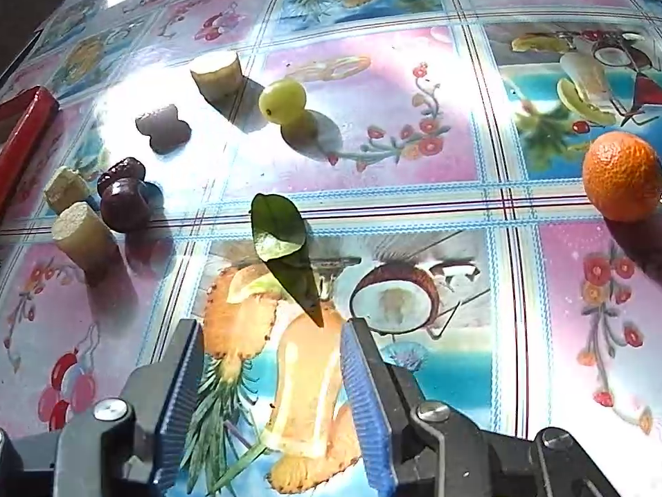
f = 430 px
**Question:** Would the green leaf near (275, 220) need a longer hook than the mandarin near (622, 170) to pull it in to the camera?
**Answer:** Yes

**Question:** For a loop over y counting up from 0 in top-left-origin pixel coordinates, which is reached first, the green leaf or the grape near (283, 100)?
**Answer:** The grape

**Question:** If you crop this photo from the bottom edge upward, is the grape near (283, 100) the last of the two to be cut away, compared with the green leaf?
**Answer:** Yes

**Question:** Considering only the green leaf and the mandarin near (622, 170), is the mandarin near (622, 170) in the foreground or the background?
**Answer:** The foreground

**Question:** If the robot visits the mandarin near (622, 170) first and then the grape near (283, 100), which way does it travel between them, right or left?
**Answer:** Left

**Question:** If the arm picks up the mandarin near (622, 170) and sets it down on the green leaf, is its sideways motion in the image leftward?
**Answer:** Yes

